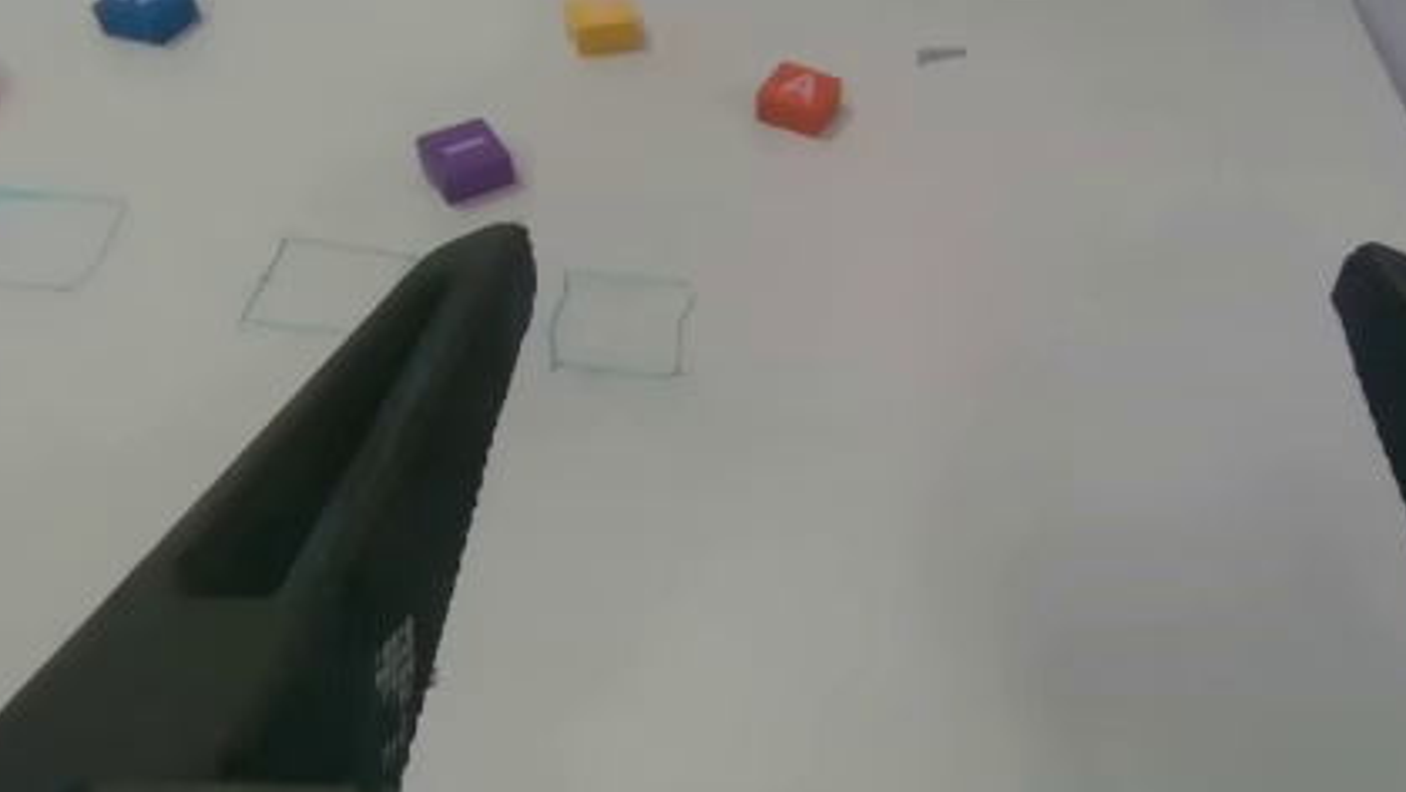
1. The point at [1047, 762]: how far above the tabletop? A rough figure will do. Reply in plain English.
Its height is 0 cm.
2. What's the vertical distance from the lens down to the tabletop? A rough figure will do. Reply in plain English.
It's 31 cm up.
